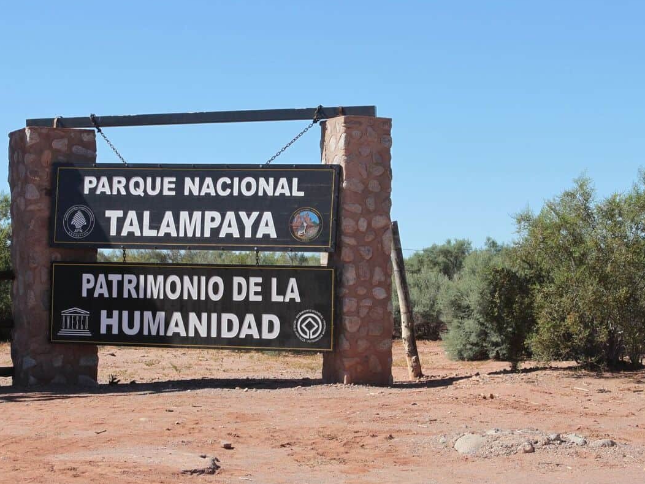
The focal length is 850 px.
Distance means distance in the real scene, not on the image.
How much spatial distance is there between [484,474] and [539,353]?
265 inches

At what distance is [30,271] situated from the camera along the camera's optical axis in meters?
12.9

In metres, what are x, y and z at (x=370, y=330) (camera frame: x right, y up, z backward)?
(0.70, -1.30, -12.49)

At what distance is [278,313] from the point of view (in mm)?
12498

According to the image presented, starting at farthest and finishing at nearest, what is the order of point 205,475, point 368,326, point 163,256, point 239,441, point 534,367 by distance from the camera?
1. point 163,256
2. point 534,367
3. point 368,326
4. point 239,441
5. point 205,475

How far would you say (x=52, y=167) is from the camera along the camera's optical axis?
13008mm

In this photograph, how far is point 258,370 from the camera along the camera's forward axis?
16746 mm

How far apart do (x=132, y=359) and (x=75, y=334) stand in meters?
5.82

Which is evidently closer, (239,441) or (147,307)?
(239,441)

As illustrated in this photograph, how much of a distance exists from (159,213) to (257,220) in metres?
1.51

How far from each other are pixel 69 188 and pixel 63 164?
38cm

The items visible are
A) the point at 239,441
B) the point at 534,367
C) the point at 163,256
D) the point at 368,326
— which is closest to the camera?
the point at 239,441

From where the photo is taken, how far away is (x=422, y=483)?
23.0ft

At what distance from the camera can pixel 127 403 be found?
1087cm

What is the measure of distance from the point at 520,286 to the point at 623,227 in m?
1.99

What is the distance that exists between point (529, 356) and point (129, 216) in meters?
7.73

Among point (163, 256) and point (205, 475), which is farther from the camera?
point (163, 256)

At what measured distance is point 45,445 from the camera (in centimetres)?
811

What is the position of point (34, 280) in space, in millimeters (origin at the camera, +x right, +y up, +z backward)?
(-4394, -590, -12904)

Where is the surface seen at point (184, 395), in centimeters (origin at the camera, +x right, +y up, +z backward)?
(-188, -209, -1154)

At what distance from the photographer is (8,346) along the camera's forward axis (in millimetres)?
20675

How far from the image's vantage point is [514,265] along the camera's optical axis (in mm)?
14933

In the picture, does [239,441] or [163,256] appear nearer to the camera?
[239,441]
